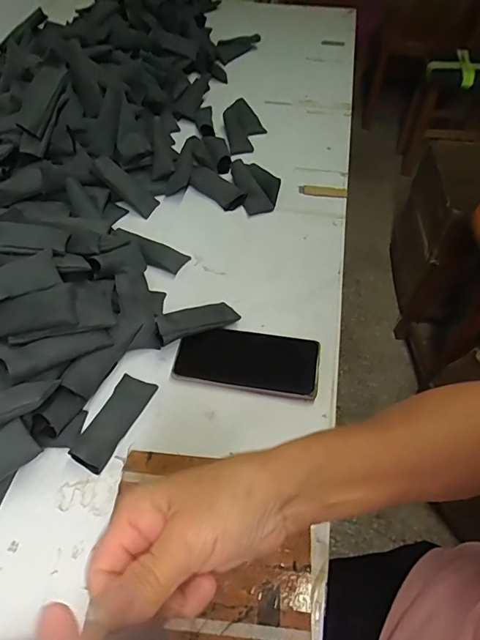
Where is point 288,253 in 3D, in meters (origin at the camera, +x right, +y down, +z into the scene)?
(0.069, -0.094, 0.633)

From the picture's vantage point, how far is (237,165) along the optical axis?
707mm

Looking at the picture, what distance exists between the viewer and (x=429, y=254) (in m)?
1.294

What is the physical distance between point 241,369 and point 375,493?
0.249m

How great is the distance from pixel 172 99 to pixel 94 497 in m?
0.711

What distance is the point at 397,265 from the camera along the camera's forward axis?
1.374m

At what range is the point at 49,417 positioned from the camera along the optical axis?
0.428 meters

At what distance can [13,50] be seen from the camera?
638 mm

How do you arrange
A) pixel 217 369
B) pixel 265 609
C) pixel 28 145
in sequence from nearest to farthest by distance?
1. pixel 265 609
2. pixel 217 369
3. pixel 28 145

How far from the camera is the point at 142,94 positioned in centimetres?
75.8

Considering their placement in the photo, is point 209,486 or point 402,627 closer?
point 209,486

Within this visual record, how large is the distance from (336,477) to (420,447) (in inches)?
2.43

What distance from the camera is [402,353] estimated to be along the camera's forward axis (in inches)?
56.07

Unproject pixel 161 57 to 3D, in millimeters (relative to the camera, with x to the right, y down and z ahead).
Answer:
(-158, -528, 897)

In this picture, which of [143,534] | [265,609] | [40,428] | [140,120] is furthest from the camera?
[140,120]

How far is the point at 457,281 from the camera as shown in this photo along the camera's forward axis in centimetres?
131.6

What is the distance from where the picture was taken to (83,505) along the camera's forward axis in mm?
416

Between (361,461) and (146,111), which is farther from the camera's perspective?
(146,111)

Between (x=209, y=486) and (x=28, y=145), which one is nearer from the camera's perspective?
(x=209, y=486)

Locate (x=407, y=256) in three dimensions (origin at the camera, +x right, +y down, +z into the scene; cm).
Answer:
(50.3, -19.0, 133.4)

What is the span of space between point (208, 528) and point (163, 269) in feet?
1.435

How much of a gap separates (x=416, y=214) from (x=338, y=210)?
2.112 feet

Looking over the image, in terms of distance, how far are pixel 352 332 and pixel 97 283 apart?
3.644 ft
